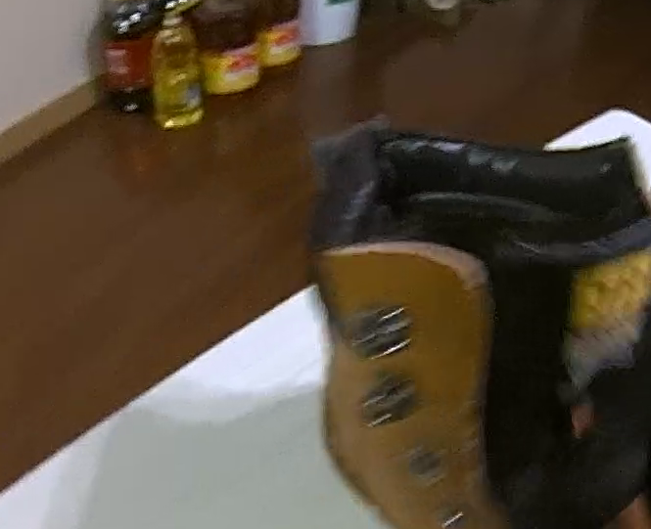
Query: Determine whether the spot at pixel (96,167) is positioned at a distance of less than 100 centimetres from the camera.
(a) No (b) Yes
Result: (a) No
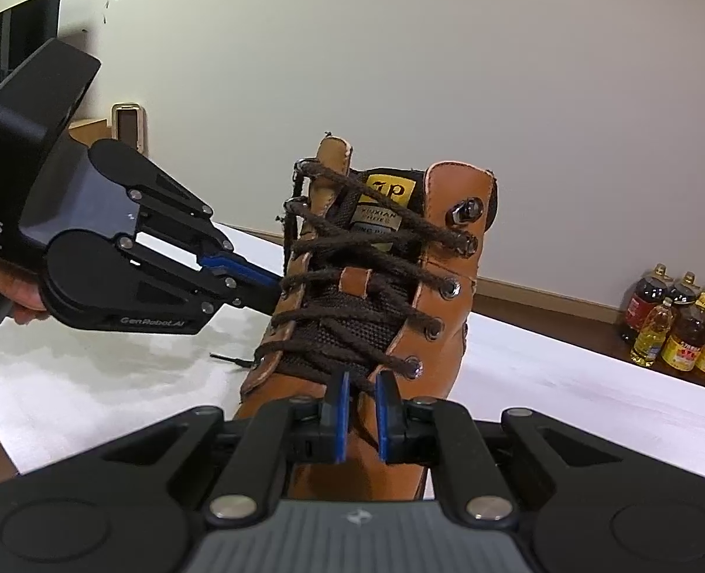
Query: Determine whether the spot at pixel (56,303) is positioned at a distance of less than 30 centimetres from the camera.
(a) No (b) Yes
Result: (b) Yes
